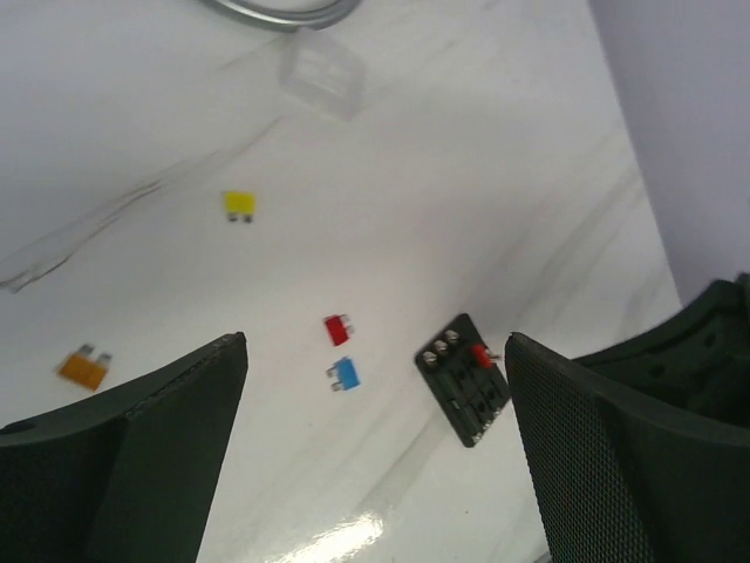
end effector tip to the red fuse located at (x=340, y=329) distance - 0.167 metres
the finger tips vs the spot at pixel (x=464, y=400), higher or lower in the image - Higher
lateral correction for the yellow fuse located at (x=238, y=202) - Left
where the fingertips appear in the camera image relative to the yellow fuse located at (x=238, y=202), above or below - Below
